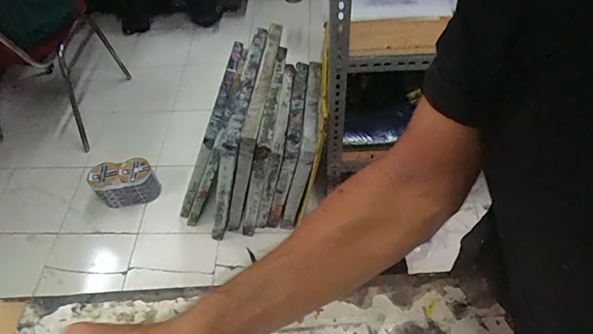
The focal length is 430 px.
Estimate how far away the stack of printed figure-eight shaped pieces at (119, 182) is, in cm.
151.4
